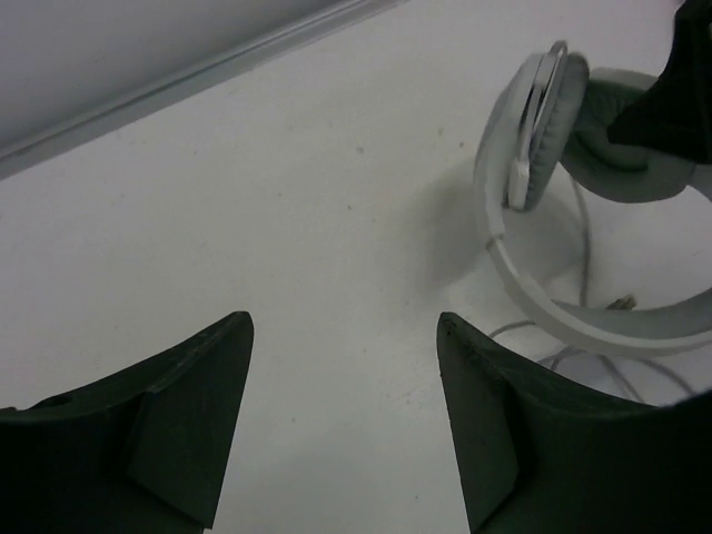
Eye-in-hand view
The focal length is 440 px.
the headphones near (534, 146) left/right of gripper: Right.
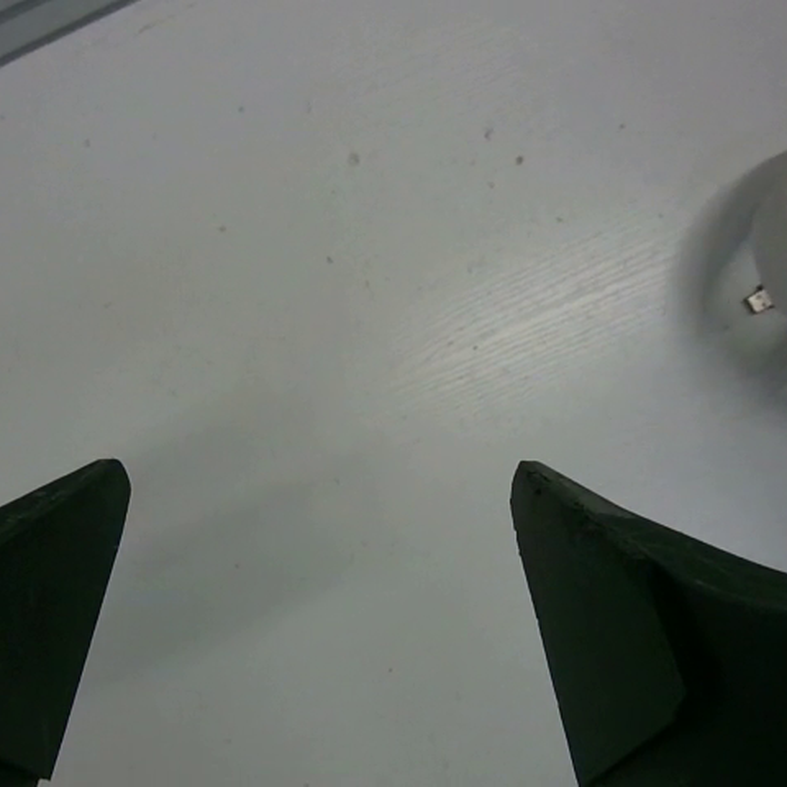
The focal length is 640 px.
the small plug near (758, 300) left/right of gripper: Right.
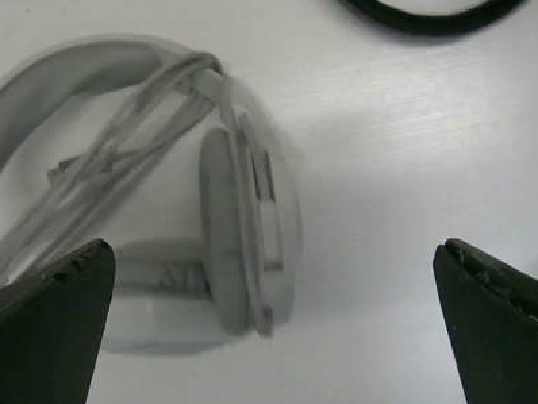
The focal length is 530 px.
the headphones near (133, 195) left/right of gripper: Left.
